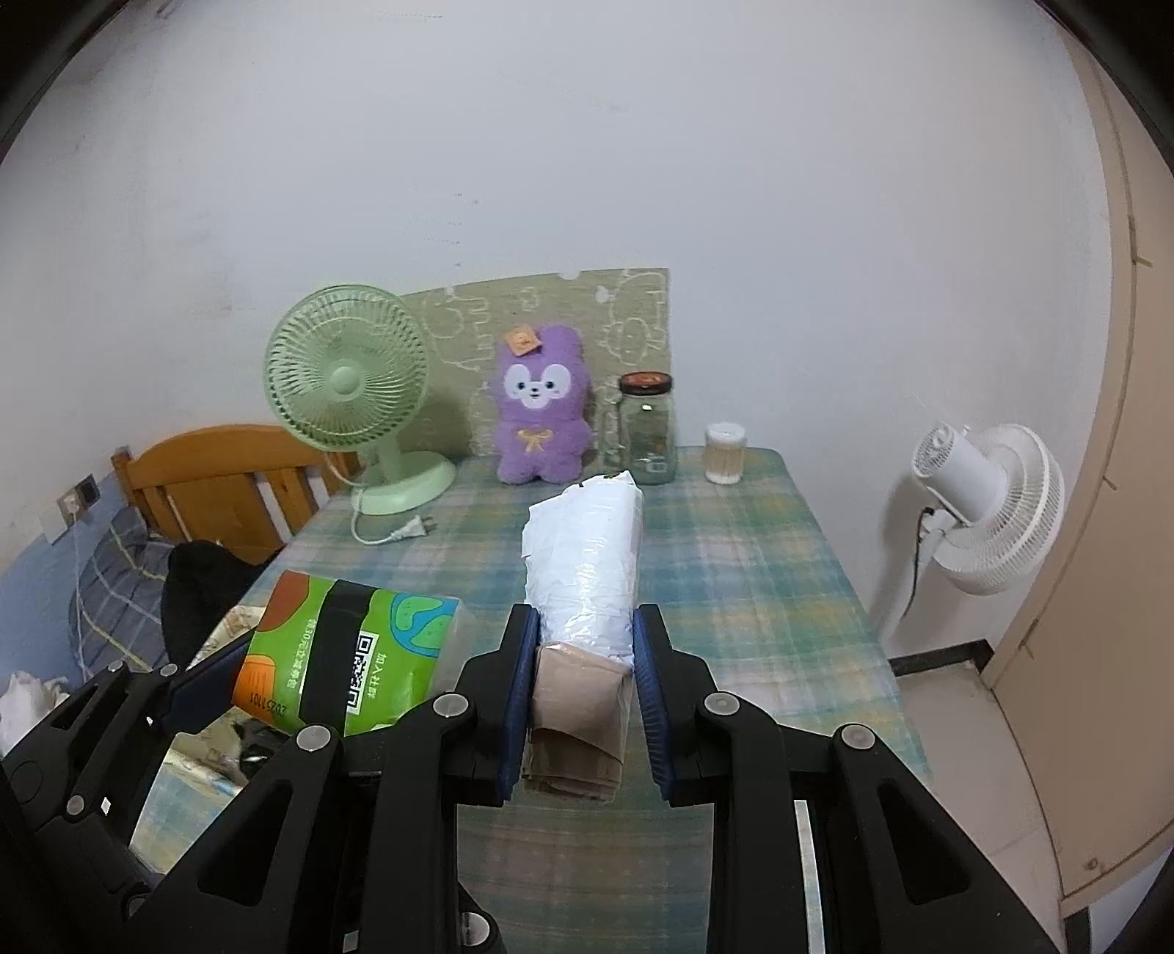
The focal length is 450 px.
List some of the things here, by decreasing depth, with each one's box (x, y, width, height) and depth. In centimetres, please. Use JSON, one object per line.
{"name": "purple plush toy", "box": [493, 325, 99, 159], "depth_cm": 60.3}
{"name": "glass jar", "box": [617, 371, 60, 113], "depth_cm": 57.9}
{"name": "cotton swab container", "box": [703, 422, 43, 63], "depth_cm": 57.8}
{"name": "green desk fan", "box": [264, 285, 191, 232], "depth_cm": 45.8}
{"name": "white plastic bag", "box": [522, 472, 121, 194], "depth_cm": 12.8}

